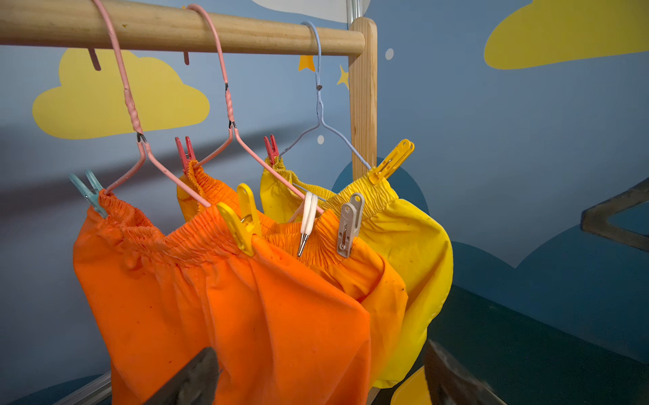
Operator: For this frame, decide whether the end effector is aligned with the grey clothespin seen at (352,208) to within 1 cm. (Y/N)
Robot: N
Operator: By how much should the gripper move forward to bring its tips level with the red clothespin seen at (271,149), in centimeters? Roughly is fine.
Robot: 35 cm
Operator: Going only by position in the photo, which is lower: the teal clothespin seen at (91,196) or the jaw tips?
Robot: the jaw tips
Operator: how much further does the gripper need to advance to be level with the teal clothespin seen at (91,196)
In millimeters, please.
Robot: 144 mm
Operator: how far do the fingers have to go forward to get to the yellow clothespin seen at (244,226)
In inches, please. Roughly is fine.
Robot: 4 in
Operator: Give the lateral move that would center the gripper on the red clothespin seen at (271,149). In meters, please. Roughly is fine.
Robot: left 0.09 m
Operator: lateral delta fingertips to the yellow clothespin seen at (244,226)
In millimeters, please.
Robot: left 60 mm
